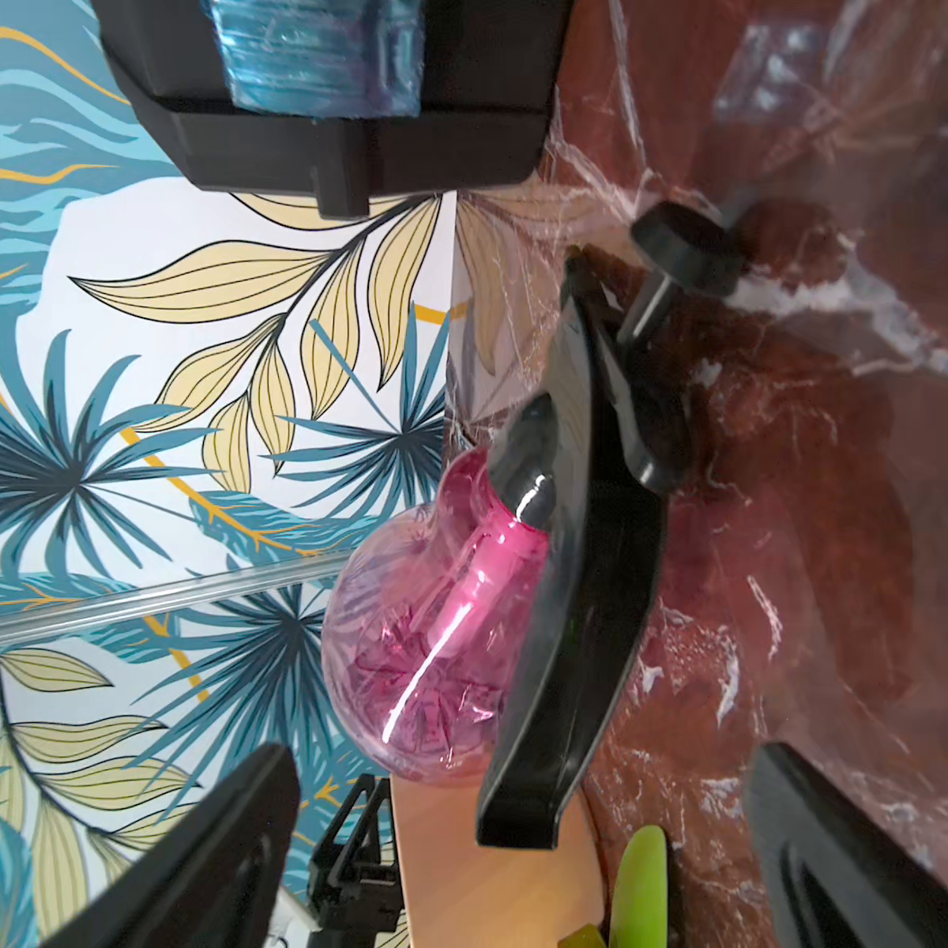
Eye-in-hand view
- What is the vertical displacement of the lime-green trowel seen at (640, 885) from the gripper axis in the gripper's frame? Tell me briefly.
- Should be 211 mm down.
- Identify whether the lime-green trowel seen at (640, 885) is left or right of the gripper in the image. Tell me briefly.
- The answer is right.
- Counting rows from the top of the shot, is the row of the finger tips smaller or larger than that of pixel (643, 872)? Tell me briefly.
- The row number is smaller for the finger tips.
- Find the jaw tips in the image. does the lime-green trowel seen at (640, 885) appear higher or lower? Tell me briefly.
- In the image, the lime-green trowel seen at (640, 885) appears lower than the jaw tips.
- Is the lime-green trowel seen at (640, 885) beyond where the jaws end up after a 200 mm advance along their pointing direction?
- no
